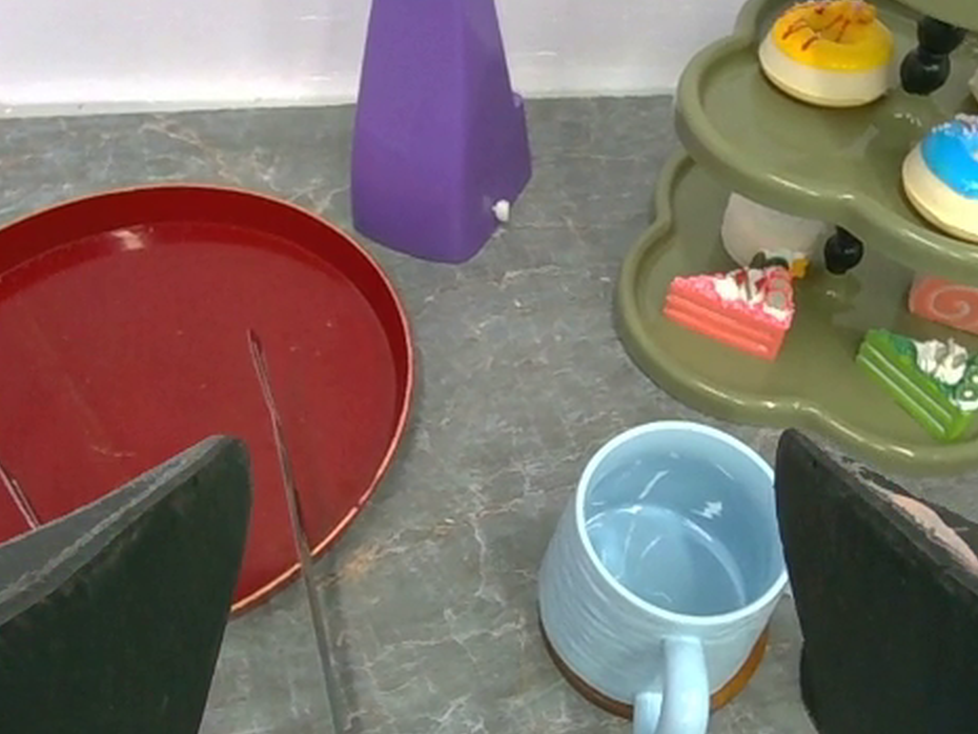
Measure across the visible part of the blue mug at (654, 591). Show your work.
Actual span ≈ 12.4 cm
Edge pixels: (604, 697), (730, 435)
Span in the image = √((730 − 604)² + (697 − 435)²) = 291 px
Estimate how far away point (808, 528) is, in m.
0.131
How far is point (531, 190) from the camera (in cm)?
62.0
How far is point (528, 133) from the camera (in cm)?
65.7
